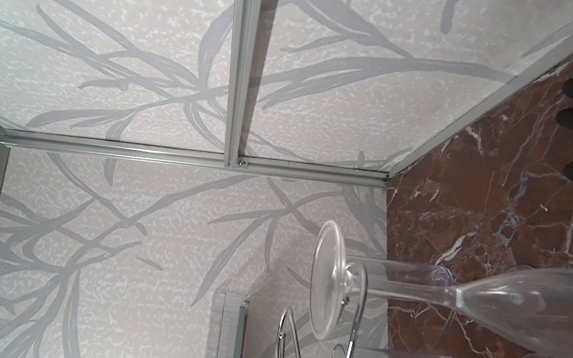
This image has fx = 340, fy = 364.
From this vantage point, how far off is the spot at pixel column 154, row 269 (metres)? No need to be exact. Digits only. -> 0.77
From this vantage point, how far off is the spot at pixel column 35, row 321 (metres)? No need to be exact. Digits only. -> 0.68
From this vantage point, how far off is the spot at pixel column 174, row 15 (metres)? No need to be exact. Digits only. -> 0.47
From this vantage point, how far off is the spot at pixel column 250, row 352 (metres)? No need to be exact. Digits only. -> 0.76
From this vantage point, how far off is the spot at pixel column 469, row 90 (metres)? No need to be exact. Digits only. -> 0.60
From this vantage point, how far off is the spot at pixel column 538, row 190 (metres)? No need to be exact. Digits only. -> 0.47
